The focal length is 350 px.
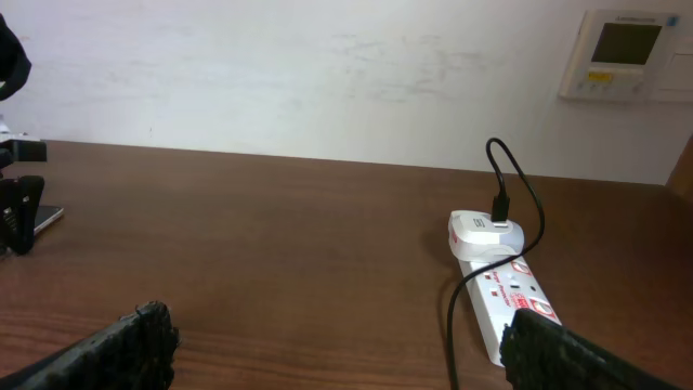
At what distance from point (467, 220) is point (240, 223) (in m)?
0.267

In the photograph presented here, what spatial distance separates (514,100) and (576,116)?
10.7 centimetres

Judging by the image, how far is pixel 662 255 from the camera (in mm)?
429

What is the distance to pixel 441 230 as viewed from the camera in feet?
1.482

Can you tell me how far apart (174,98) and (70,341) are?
16.83 inches

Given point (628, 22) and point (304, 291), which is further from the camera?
point (628, 22)

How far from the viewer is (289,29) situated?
534mm

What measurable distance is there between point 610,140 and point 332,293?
0.549 metres

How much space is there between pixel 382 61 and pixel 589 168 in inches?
16.09

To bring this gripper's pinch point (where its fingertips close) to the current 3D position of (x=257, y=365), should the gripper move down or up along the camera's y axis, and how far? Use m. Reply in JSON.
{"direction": "down", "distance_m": 0.097}

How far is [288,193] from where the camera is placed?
51.5cm

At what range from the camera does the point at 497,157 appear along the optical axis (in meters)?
0.611

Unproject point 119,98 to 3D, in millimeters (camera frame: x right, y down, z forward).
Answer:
(-385, -165, 599)

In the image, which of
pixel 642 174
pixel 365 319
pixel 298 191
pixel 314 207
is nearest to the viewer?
pixel 365 319

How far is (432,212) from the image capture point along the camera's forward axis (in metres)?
0.490

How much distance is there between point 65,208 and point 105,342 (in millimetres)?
489

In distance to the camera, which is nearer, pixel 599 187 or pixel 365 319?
pixel 365 319

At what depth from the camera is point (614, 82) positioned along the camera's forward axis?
1.738ft

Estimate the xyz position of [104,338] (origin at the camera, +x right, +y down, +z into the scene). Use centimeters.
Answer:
(-4.8, 2.9, 7.0)

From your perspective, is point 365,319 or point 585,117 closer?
point 365,319

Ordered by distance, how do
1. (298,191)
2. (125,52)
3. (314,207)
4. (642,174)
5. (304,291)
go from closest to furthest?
(304,291), (314,207), (298,191), (125,52), (642,174)

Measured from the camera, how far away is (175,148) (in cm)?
63.6

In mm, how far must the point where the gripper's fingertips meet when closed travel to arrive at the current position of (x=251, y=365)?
212

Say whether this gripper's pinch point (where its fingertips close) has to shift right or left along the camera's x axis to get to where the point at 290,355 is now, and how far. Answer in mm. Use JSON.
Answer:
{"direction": "left", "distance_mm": 42}

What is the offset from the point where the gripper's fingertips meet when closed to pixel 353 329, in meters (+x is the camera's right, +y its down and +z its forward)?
(0.009, 0.083, 0.210)

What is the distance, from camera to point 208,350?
279mm

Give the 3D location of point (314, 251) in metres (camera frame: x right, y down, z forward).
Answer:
(-0.033, 0.065, 0.399)
